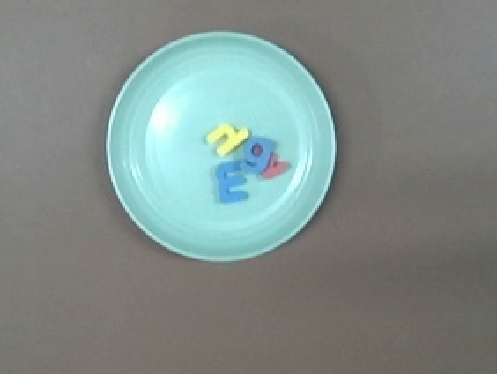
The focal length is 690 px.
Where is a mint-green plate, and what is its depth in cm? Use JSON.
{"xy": [208, 80], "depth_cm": 61.6}
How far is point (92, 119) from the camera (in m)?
0.625
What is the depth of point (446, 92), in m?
0.618
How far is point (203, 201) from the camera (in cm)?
62.2
